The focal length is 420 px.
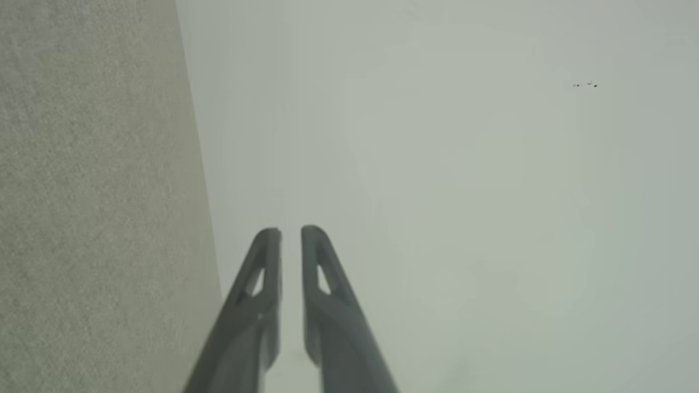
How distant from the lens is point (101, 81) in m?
0.205

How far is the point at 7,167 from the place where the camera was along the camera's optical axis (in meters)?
0.146

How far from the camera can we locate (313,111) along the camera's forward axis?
1.797 ft

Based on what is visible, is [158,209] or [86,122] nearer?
[86,122]

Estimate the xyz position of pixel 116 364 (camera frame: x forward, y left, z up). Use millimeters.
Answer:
(224, 133, -96)

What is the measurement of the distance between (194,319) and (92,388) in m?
0.146

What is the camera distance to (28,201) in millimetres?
158

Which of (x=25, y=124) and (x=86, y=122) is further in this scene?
(x=86, y=122)

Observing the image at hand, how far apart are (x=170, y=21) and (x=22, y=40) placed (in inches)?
6.09

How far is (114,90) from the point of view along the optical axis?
0.217m

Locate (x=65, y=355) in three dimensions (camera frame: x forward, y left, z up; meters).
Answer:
(0.182, 0.134, -0.076)

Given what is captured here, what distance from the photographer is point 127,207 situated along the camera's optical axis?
0.233 m

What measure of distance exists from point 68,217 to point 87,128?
45 mm

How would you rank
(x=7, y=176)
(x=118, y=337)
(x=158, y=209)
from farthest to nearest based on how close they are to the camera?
(x=158, y=209) > (x=118, y=337) > (x=7, y=176)

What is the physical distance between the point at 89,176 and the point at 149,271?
0.090 m

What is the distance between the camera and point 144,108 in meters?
0.253

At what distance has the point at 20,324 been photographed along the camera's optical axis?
15.5cm

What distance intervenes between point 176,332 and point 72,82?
203 millimetres

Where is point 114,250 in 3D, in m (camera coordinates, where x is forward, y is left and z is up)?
(0.221, 0.130, -0.030)

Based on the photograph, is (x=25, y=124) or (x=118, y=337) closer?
(x=25, y=124)

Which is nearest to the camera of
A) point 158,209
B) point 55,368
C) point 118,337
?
point 55,368

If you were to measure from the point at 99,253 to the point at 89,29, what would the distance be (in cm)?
11.3

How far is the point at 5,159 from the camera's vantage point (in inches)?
5.73
